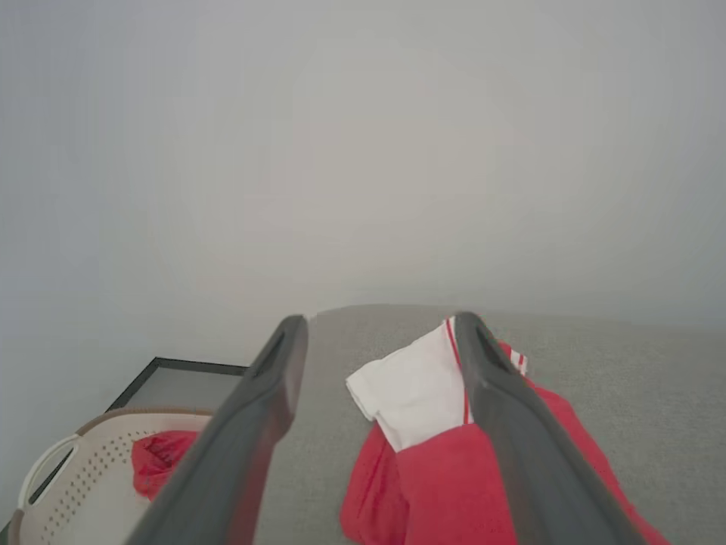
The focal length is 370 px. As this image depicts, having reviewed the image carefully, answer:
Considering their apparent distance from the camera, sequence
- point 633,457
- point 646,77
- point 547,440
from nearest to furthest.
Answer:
point 547,440, point 633,457, point 646,77

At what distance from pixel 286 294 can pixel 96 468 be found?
377 mm

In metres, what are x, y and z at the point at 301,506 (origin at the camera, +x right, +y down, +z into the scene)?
(-0.045, 0.173, 0.280)

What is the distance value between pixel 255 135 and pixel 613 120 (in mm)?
486

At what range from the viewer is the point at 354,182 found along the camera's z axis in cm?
55.5

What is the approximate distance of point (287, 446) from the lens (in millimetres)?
327

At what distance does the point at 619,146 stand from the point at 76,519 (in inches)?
34.24

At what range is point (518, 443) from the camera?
67 mm

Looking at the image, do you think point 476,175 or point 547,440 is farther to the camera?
point 476,175

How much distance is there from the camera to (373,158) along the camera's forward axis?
53.2 cm

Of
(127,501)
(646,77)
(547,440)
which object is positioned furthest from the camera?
(127,501)

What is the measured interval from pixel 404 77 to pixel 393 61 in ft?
0.077

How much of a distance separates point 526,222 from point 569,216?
5.8 centimetres

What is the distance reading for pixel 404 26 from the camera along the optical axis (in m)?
0.440

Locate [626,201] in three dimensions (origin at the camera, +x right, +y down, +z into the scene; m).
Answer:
(0.363, -0.097, 0.484)

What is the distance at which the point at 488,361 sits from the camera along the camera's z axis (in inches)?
3.36

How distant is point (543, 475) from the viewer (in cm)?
6.0

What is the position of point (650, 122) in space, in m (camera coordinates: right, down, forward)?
(0.361, -0.189, 0.433)

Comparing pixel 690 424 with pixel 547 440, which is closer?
pixel 547 440

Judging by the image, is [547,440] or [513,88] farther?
[513,88]

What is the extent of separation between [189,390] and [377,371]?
0.603m

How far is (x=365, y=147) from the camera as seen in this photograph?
0.525m

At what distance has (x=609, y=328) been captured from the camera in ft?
1.365
